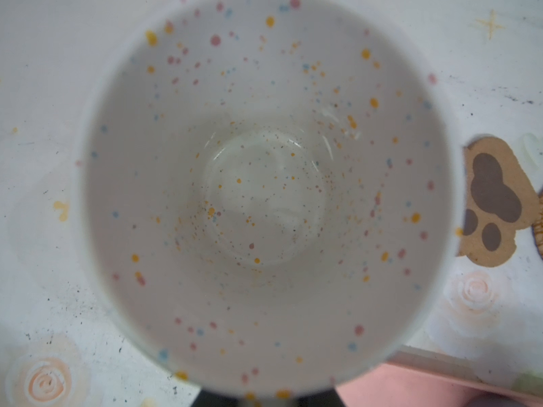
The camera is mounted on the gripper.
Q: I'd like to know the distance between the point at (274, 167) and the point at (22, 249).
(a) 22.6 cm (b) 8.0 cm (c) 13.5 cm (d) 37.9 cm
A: a
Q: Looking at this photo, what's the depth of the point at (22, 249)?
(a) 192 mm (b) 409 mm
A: a
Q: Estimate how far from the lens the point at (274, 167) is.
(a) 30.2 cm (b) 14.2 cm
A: b
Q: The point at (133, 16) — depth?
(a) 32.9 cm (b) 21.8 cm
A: b
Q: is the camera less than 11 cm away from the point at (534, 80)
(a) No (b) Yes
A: a
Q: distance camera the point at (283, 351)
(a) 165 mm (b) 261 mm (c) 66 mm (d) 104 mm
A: c
